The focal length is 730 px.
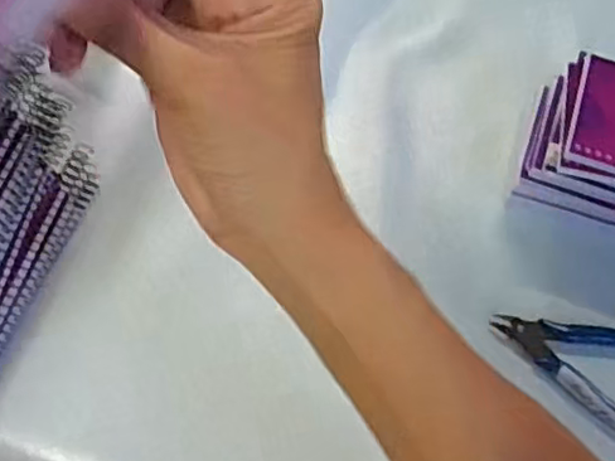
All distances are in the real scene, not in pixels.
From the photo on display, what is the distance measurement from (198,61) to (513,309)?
34.4 centimetres

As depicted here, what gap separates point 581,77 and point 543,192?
0.078 meters

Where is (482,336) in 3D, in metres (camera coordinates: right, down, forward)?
(0.113, 0.069, 0.491)

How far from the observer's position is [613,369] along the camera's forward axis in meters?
0.483

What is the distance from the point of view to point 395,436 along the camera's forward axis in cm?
28.5

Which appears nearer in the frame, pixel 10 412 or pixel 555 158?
pixel 10 412

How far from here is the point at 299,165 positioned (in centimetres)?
23.2

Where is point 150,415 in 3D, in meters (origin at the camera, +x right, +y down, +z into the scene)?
(-0.096, 0.112, 0.442)

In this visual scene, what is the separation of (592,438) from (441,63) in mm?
292

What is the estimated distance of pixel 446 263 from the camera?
1.661 ft

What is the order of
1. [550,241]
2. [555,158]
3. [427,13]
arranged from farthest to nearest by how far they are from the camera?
[427,13], [550,241], [555,158]

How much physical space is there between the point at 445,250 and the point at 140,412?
0.750 ft

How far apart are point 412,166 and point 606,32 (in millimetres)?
220

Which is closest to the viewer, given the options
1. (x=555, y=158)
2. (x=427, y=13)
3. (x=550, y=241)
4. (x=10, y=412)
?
(x=10, y=412)

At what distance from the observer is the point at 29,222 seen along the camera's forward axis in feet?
1.410

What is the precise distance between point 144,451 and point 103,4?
0.303 m

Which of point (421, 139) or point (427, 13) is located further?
point (427, 13)

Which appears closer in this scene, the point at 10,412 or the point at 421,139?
the point at 10,412

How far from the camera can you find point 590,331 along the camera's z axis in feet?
1.636

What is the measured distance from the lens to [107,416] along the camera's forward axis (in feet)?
1.423

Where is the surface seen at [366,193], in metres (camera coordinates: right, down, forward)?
(0.039, -0.026, 0.515)

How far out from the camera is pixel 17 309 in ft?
1.446

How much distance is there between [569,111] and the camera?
0.487 metres
